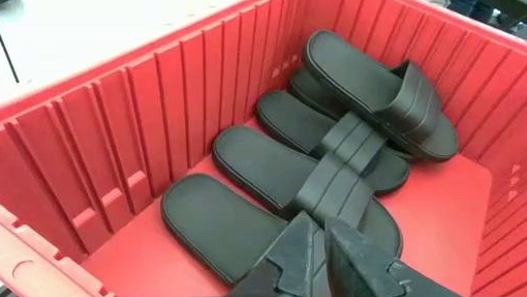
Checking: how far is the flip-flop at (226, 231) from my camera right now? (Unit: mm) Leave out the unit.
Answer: 376
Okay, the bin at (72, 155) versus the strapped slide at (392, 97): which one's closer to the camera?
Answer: bin
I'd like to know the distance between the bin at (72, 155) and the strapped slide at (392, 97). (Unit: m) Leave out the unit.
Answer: 0.392
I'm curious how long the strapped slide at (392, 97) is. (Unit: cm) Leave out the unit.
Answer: 27.1
